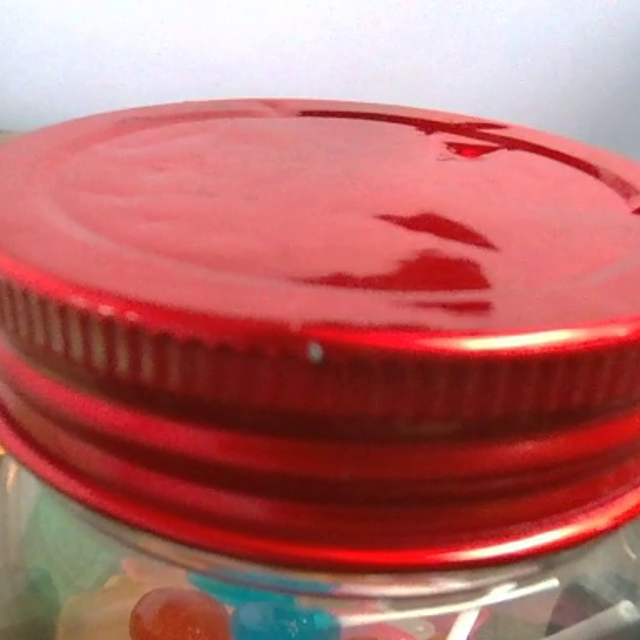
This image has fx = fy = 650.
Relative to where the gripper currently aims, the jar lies 0.002 m to the right and 0.053 m up.
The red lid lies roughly 0.066 m from the fingertips.
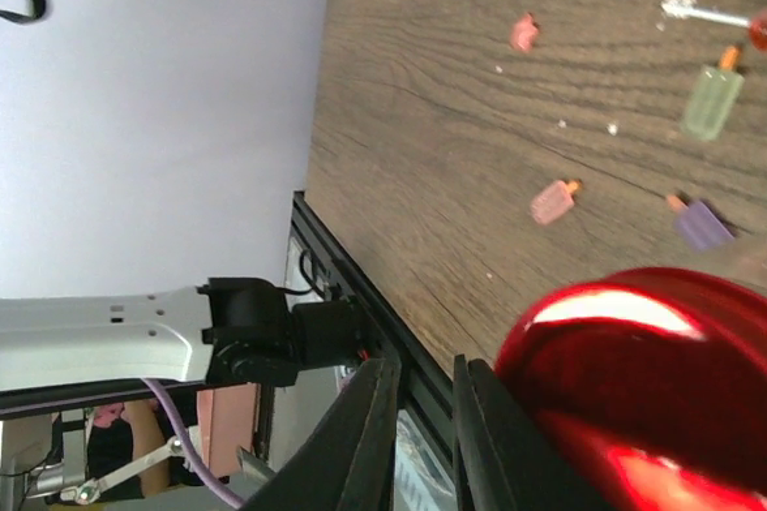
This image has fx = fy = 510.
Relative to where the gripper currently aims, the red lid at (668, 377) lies 0.032 m to the right and 0.023 m up.
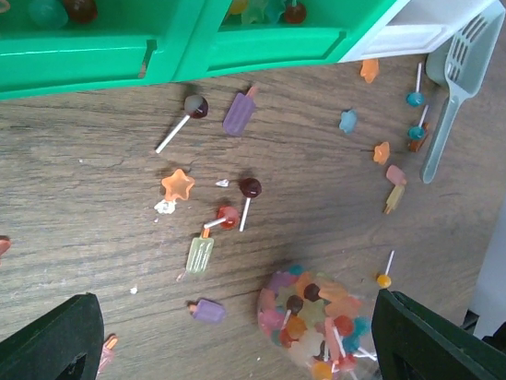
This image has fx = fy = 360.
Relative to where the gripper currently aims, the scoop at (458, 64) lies 0.244 m to the right and 0.024 m up.
